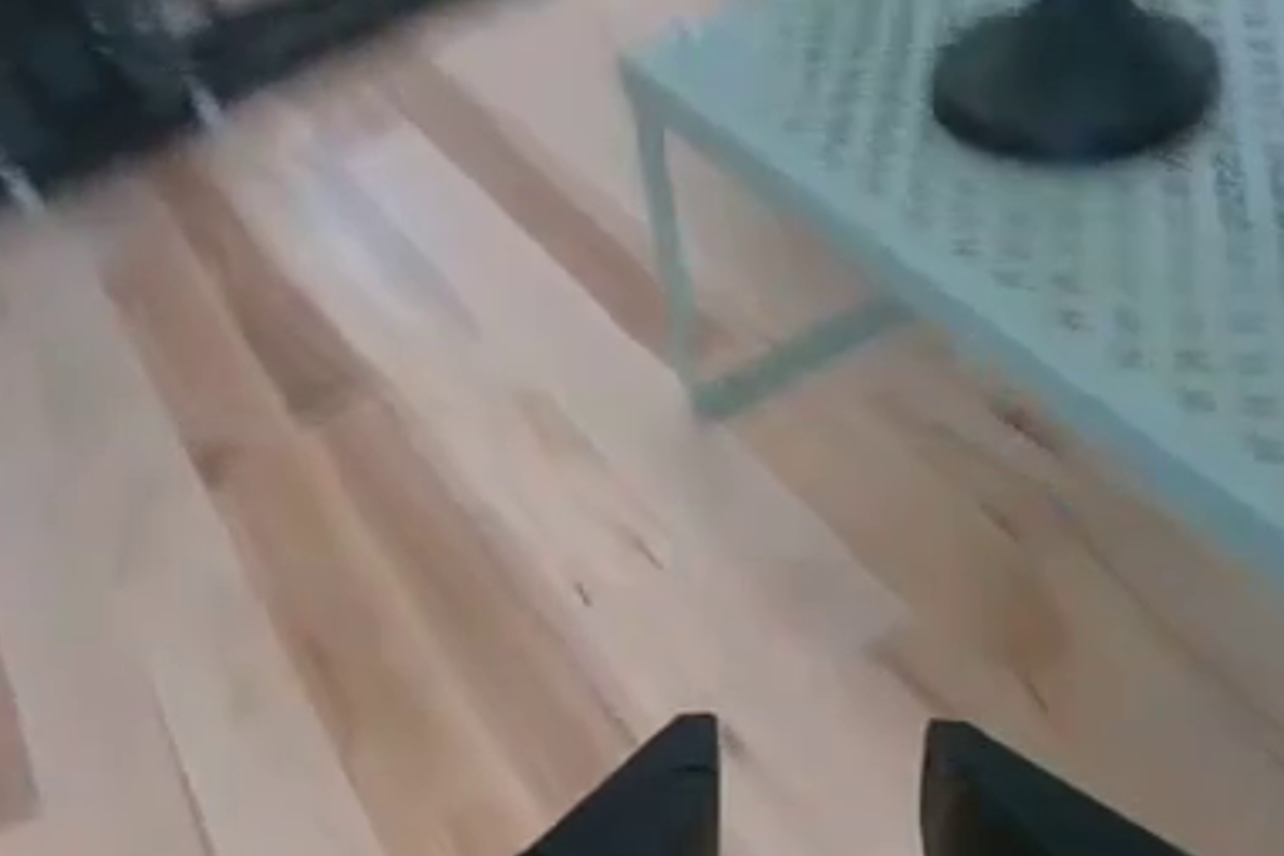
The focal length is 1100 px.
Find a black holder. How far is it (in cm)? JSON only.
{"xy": [1080, 75], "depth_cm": 24.9}
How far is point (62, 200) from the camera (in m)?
0.58
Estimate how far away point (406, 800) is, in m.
0.33
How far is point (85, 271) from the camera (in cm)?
53.4
